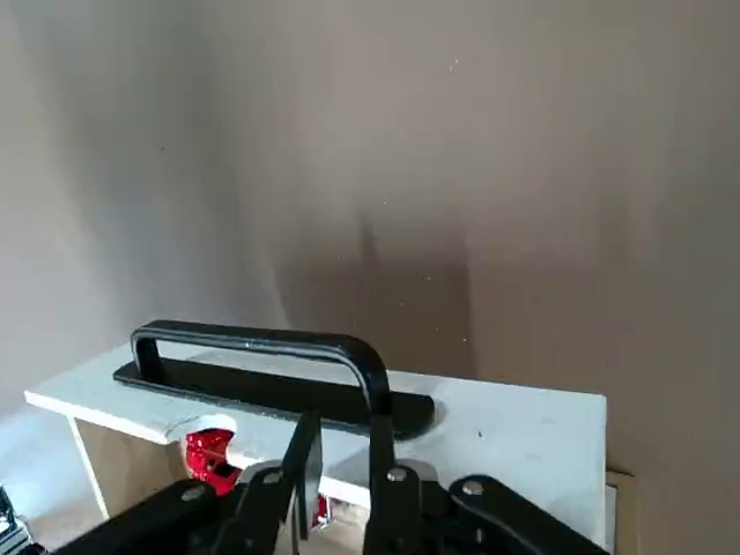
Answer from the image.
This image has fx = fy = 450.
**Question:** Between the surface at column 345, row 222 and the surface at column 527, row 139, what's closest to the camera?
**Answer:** surface at column 527, row 139

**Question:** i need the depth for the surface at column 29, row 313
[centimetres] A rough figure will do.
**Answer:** 69

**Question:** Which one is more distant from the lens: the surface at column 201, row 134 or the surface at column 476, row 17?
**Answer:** surface at column 201, row 134

